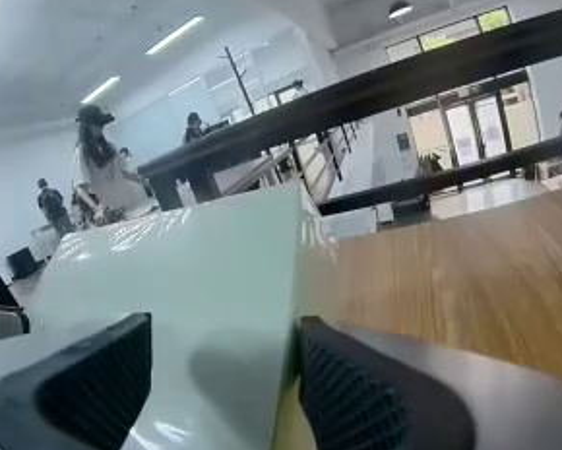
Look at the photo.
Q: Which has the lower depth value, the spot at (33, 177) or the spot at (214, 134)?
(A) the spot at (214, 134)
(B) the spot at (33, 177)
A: (A)
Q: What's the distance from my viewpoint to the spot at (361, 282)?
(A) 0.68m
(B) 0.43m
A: (B)
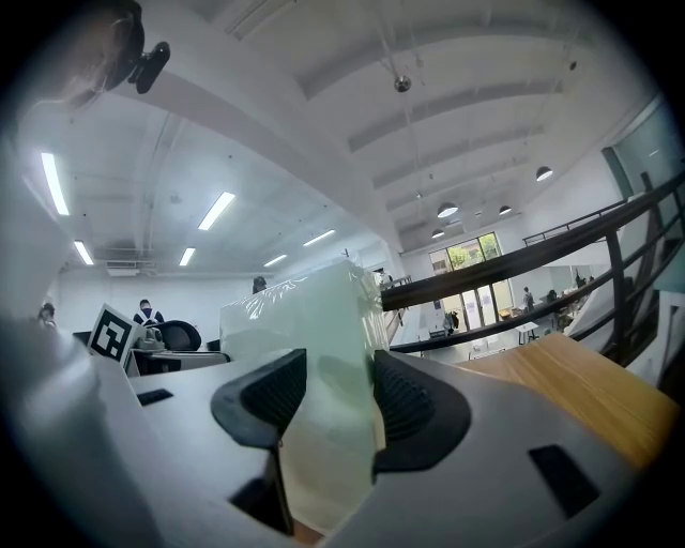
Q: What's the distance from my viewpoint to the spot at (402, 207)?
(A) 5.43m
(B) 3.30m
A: (A)
